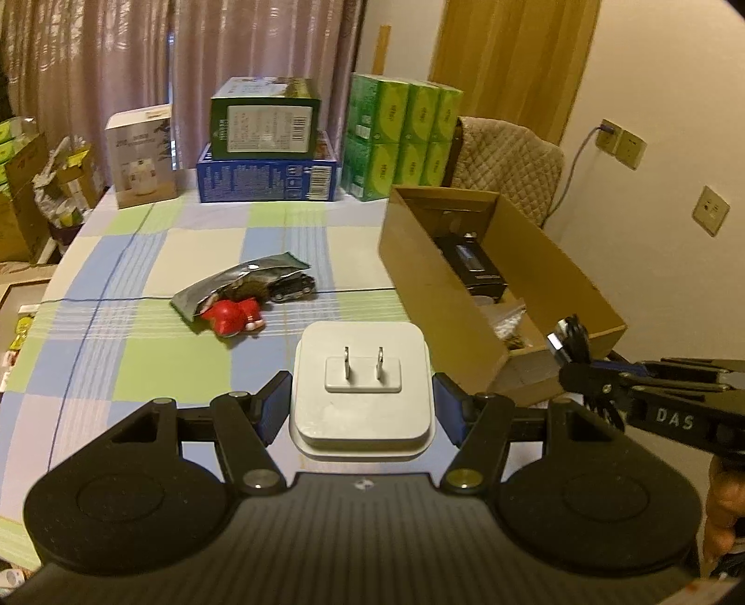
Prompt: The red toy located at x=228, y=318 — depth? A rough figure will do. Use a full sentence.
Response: Measured from the camera, the red toy located at x=228, y=318 is 39 cm away.

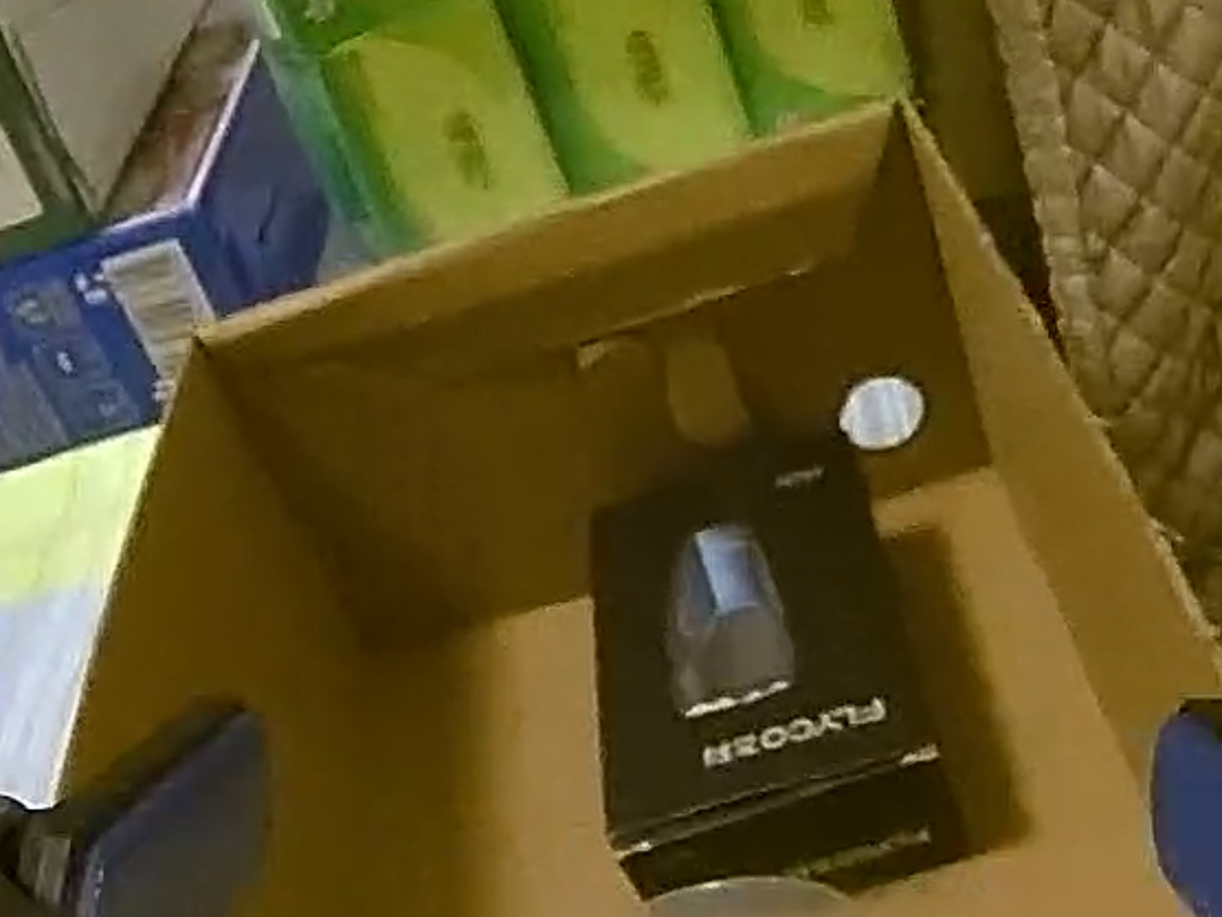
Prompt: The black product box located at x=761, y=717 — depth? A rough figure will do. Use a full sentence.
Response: Measured from the camera, the black product box located at x=761, y=717 is 39 cm away.

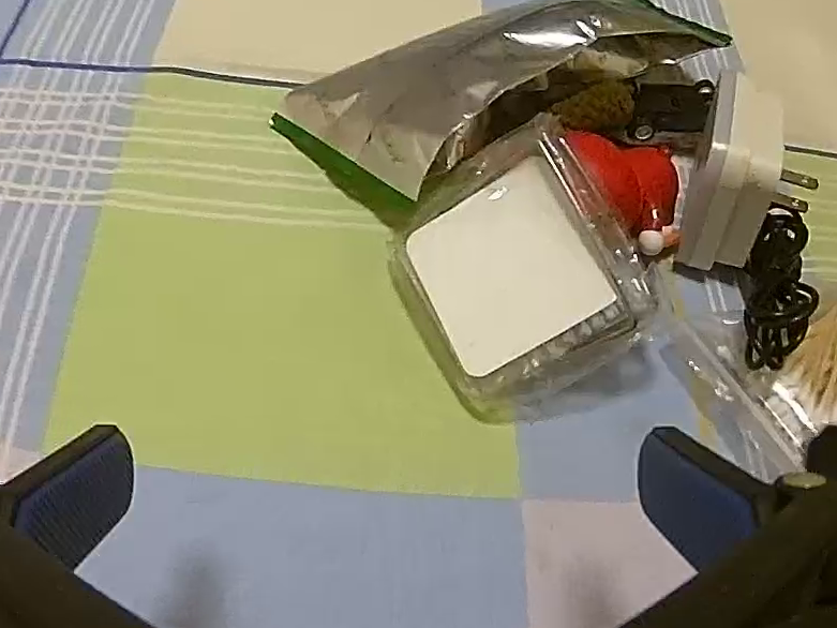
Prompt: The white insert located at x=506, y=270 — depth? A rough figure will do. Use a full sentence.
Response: Measured from the camera, the white insert located at x=506, y=270 is 25 cm away.

